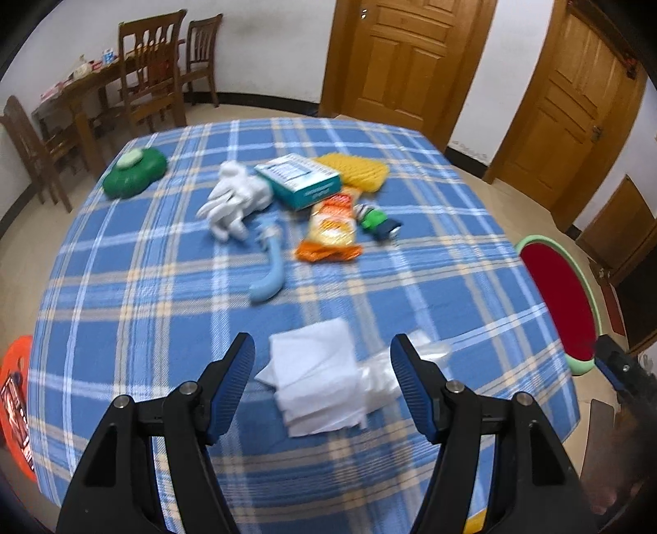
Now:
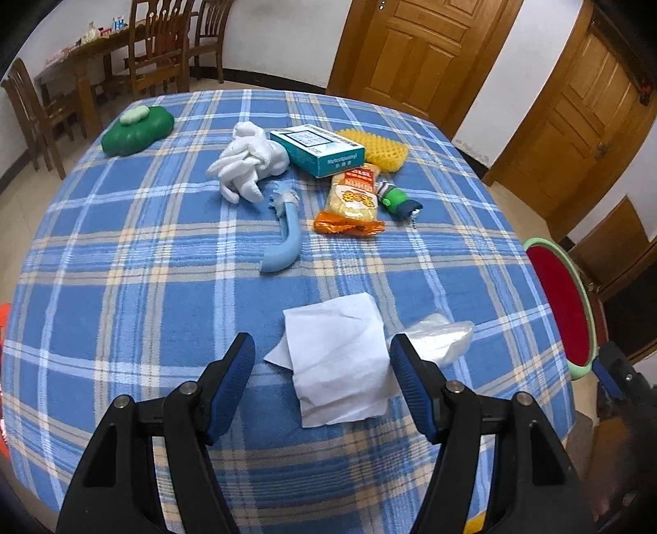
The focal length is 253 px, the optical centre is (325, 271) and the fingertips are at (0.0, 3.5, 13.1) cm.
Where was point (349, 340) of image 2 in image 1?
[323, 360]
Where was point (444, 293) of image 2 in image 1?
[426, 307]
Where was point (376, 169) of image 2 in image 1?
[356, 192]
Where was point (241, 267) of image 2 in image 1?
[233, 298]
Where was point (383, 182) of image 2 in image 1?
[363, 204]
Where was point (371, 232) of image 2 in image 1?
[350, 256]
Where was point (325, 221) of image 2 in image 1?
[306, 250]
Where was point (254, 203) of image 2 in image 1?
[241, 239]
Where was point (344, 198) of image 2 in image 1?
[322, 226]
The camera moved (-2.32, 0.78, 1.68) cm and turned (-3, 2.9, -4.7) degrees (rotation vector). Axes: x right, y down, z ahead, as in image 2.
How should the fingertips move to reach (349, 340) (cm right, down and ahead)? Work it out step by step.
Same point in image 1: (323, 360)
Lens distortion: small
Corrected for the turn = (323, 360) rotated by (3, -2.9, 4.7) degrees = (304, 345)
Shift in x = 304 - 349 = -45 px
Pixels from centre = 304 - 325 = -21 px
Depth = (focal length * move right - pixels from centre * move ahead) / shift = (253 * (-2.32) - (-21) * 1.68) / (-45) = (-586.96 - (-35.28)) / (-45) = -551.68 / (-45) = 12.3 cm
Right of the camera = (x - centre x) * depth / focal length = (349 - 325) * 12.3 / 253 = 1.2 cm
Down from the camera = (y - centre y) * depth / focal length = (340 - 271) * 12.3 / 253 = 3.4 cm
Offset = (right, down, depth) - fingertips = (1.2, 3.4, 12.3) - (0.0, 3.5, 13.1) = (1.2, -0.1, -0.8) cm
If I closed now, would that point be between the fingertips? yes
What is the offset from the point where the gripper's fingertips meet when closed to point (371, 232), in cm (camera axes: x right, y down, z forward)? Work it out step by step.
Same point in image 1: (350, 256)
Lens distortion: small
Corrected for the turn = (350, 256) rotated by (3, -2.9, 4.7) degrees = (339, 244)
Shift in x = 339 - 371 = -32 px
Pixels from centre = 339 - 325 = 14 px
Depth = (focal length * move right - pixels from centre * move ahead) / shift = (253 * (-2.32) - 14 * 1.68) / (-32) = (-586.96 - 23.52) / (-32) = -610.48 / (-32) = 19.1 cm
Right of the camera = (x - centre x) * depth / focal length = (371 - 325) * 19.1 / 253 = 3.5 cm
Down from the camera = (y - centre y) * depth / focal length = (232 - 271) * 19.1 / 253 = -2.9 cm
Offset = (right, down, depth) - fingertips = (3.5, -2.9, 19.1) - (0.0, 3.5, 13.1) = (3.5, -6.4, 6.0) cm
If I closed now, would that point be between the fingertips? no
